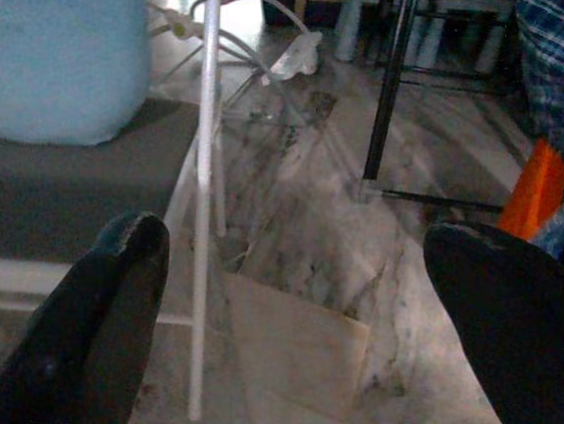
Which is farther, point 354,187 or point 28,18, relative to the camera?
point 354,187

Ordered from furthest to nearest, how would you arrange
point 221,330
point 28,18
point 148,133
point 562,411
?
point 221,330, point 148,133, point 28,18, point 562,411

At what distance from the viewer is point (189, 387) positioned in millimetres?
635

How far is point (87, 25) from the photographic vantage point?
42.3 cm

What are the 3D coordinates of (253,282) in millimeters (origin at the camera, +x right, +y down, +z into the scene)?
(-60, 148, 840)

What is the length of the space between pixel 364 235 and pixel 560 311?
2.982ft

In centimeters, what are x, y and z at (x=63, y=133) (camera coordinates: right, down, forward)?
(-26.3, -9.5, 47.4)

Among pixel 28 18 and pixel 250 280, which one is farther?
pixel 250 280

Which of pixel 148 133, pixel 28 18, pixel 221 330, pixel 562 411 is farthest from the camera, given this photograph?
pixel 221 330

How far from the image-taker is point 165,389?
0.670 meters

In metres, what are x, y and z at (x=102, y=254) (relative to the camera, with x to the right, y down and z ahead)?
(-0.033, 0.008, 0.073)

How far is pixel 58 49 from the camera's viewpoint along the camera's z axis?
0.429 meters

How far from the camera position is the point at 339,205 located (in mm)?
1020

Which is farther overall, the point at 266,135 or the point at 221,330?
the point at 266,135

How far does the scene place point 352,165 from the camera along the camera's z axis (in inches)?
44.66

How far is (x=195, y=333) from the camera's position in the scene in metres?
0.604

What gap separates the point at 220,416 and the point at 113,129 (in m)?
0.481

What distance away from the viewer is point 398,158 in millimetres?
1177

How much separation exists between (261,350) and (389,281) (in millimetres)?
320

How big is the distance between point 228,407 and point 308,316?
228mm

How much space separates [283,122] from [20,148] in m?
0.839

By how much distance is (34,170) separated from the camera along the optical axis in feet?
1.489

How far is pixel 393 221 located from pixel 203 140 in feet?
2.015
